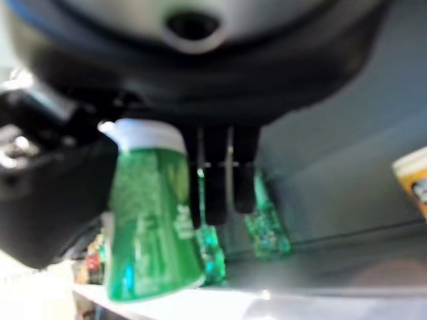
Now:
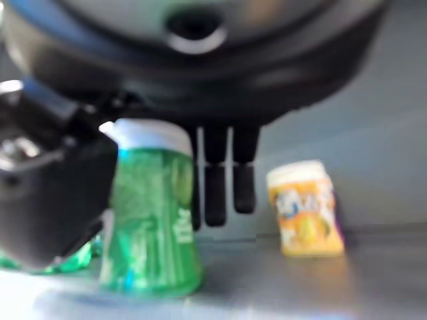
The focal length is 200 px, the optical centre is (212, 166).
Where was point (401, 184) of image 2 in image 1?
out of view
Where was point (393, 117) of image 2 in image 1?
out of view
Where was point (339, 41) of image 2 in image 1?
on the gripper
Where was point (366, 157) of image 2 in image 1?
out of view
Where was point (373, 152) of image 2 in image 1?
out of view
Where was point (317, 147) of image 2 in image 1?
out of view
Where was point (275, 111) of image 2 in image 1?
on the gripper
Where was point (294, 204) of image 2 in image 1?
out of view
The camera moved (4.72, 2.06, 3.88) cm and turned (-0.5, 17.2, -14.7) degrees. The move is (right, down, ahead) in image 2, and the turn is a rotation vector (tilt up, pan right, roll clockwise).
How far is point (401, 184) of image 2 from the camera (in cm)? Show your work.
Same point in image 1: out of view, so can't triangulate
Depth ≈ 19.5 cm
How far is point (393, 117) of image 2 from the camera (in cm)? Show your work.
Same point in image 1: out of view, so can't triangulate
Depth ≈ 20.5 cm
